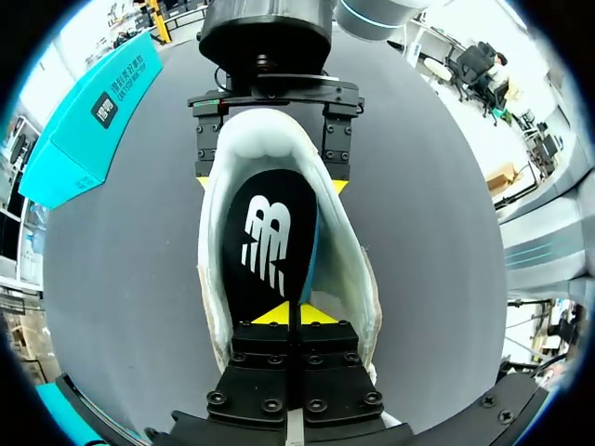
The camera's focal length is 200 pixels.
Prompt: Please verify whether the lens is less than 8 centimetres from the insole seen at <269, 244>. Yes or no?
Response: no

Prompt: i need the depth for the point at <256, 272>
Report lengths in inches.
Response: 4 inches

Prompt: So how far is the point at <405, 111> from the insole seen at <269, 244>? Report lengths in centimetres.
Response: 32 centimetres

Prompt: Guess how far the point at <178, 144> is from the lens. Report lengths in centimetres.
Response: 21 centimetres

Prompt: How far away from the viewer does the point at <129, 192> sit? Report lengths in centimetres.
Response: 19 centimetres

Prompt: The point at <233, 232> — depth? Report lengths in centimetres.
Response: 11 centimetres

